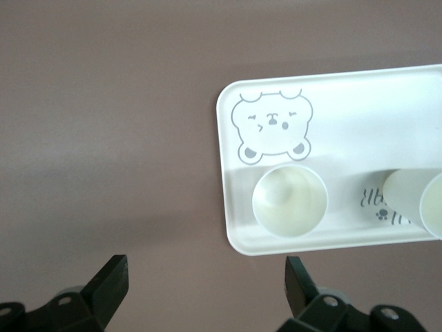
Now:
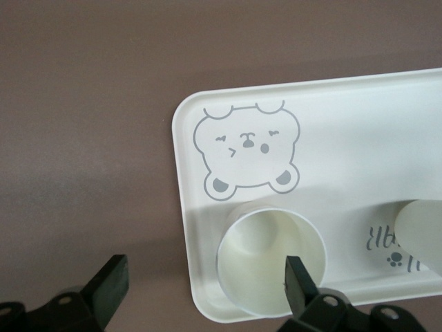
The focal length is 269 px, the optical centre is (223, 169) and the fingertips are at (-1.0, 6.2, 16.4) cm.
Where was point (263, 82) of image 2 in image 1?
[286, 74]
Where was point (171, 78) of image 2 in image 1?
[215, 70]
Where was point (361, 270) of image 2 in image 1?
[355, 222]
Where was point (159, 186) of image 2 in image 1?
[204, 152]
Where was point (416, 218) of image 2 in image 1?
[398, 181]
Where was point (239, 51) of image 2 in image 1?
[269, 49]
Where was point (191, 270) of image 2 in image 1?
[227, 216]
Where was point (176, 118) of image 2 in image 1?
[219, 101]
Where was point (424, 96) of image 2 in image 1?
[414, 88]
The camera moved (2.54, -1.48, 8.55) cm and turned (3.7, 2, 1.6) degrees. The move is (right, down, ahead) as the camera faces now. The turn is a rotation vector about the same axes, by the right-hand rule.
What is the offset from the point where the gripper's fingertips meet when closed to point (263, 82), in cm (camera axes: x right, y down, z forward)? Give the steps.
In image 1: (286, 74)
Lens distortion: small
Without the rotation = (286, 74) rotated by (-3.7, -2, -1.6) degrees = (273, 92)
Parallax in x = 273 - 263 = 10 px
Pixels from centre = 273 - 223 = 50 px
Depth = (focal length · move right - pixels from centre · move ahead) / parallax = (269 · 2.54 - 50 · 8.55) / 10 = (683.26 - 427.5) / 10 = 255.76 / 10 = 25.6 cm
Right of the camera = (x - centre x) · depth / focal length = (263 - 223) · 25.6 / 269 = 3.8 cm
Down from the camera = (y - centre y) · depth / focal length = (82 - 169) · 25.6 / 269 = -8.3 cm
Offset = (right, down, depth) - fingertips = (3.8, -8.3, 25.6) - (-1.0, 6.2, 16.4) = (4.8, -14.5, 9.2) cm
Would the fingertips close on that exact spot? no
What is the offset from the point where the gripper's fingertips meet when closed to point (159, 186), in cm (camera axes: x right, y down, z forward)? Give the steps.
In image 1: (204, 152)
Lens distortion: small
Without the rotation = (204, 152) rotated by (-3.7, -2, -1.6) degrees = (194, 170)
Parallax in x = 194 - 159 = 35 px
Pixels from centre = 194 - 223 = -29 px
Depth = (focal length · move right - pixels from centre · move ahead) / parallax = (269 · 2.54 - (-29) · 8.55) / 35 = (683.26 - (-247.95)) / 35 = 931.21 / 35 = 26.6 cm
Right of the camera = (x - centre x) · depth / focal length = (159 - 223) · 26.6 / 269 = -6.3 cm
Down from the camera = (y - centre y) · depth / focal length = (186 - 169) · 26.6 / 269 = 1.7 cm
Offset = (right, down, depth) - fingertips = (-6.3, 1.7, 26.6) - (-1.0, 6.2, 16.4) = (-5.3, -4.5, 10.2) cm
Would the fingertips close on that exact spot? no
